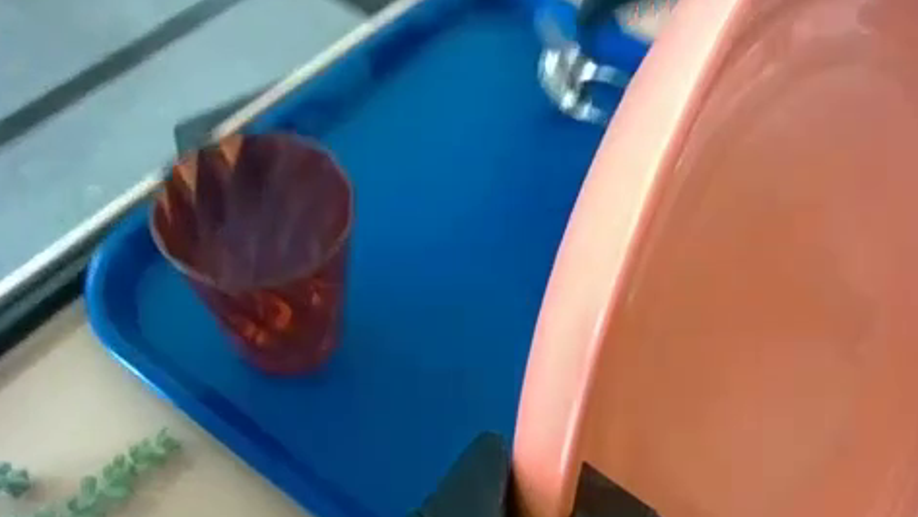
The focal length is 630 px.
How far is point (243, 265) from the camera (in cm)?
33.4
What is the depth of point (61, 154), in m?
1.609
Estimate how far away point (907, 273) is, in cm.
15.5
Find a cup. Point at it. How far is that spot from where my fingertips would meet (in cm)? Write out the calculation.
Where the fingertips would meet: at (517, 461), depth ≈ 11.0 cm
Cup: at (251, 214), depth ≈ 33.6 cm
Forward = object depth − fingertip depth = 33.6 − 11.0 = 22.6 cm
Right of the fingertips ≈ -12.1 cm
Down from the fingertips ≈ -9.2 cm
Straight-line distance = √(forward² + right² + down²) = √(22.6² + (-12.1)² + (-9.2)²) = 27.2 cm
